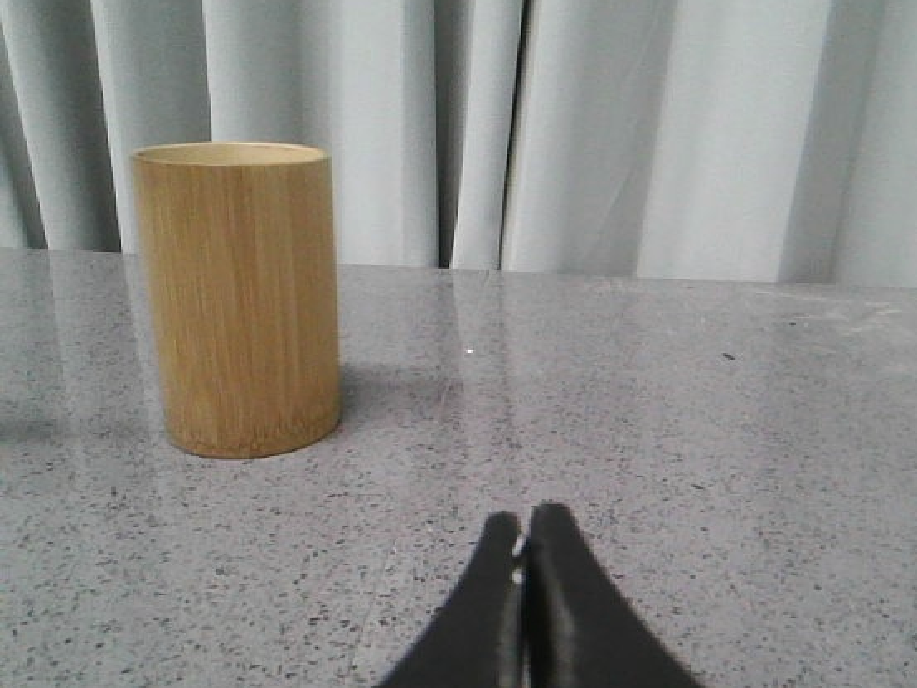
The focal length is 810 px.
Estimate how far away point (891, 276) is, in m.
0.716
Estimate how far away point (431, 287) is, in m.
0.633
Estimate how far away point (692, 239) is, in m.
0.708
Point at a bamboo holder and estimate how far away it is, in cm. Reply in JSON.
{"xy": [241, 297], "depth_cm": 33.6}
